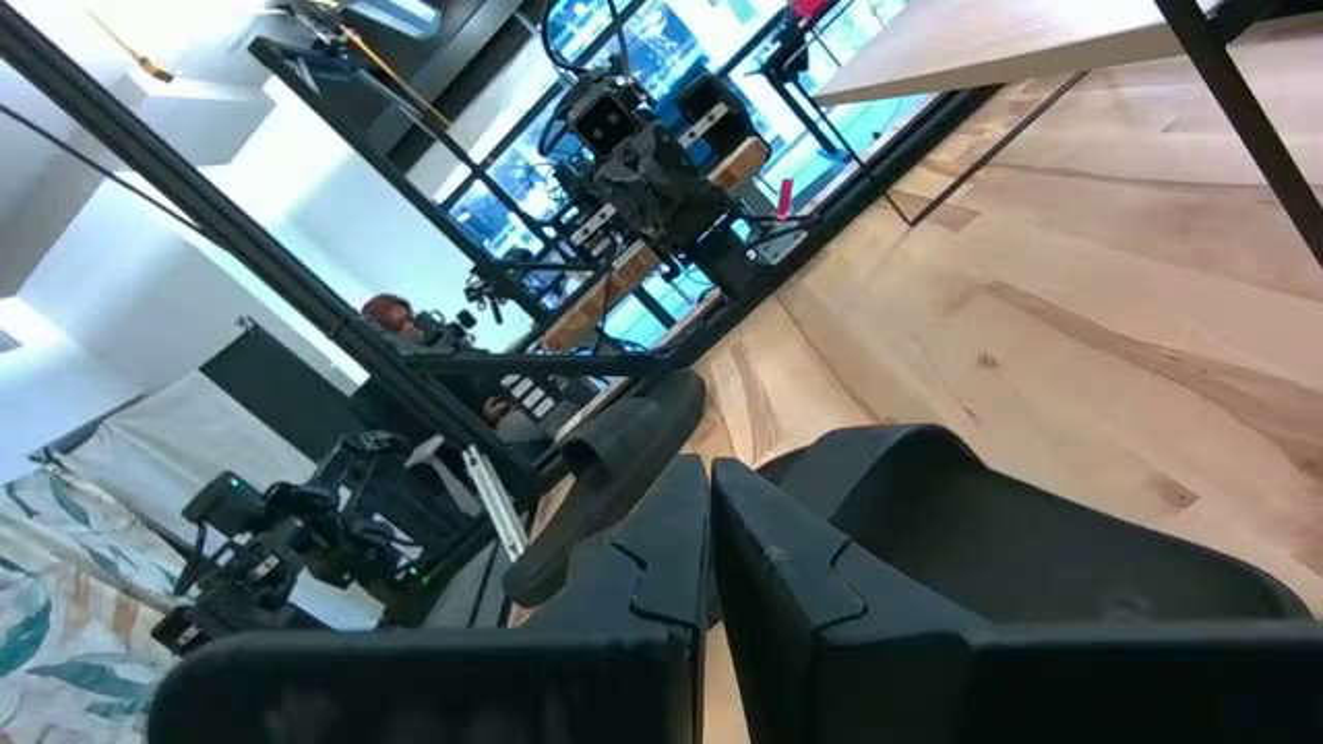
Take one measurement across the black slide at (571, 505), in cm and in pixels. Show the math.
Actual span ≈ 26.2 cm
Edges: (504, 584), (687, 371)
Apparent span = sqrt((687 - 504)^2 + (584 - 371)^2) = 281 px
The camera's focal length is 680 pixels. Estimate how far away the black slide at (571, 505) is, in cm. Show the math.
Distance from the camera = focal length * actual span / apparent span = 680 * 26.2 / 281 = 63.4 cm
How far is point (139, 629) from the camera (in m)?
2.359
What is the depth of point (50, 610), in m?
2.127
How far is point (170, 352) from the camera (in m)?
3.483
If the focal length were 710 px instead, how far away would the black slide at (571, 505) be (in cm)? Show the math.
Distance from the camera = focal length * actual span / apparent span = 710 * 26.2 / 281 = 66.2 cm
